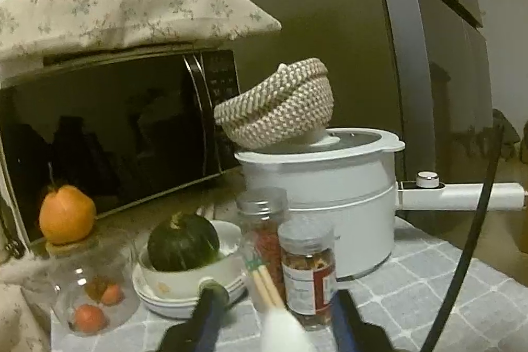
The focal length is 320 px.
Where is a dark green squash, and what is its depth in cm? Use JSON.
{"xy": [185, 242], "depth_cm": 38.9}
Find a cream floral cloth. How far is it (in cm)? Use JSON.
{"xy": [112, 13], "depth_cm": 37.1}
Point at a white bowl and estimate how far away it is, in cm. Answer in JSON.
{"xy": [168, 285], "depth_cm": 35.8}
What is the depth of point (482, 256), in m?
0.944
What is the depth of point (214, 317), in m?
0.111
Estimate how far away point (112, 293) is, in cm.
38.5
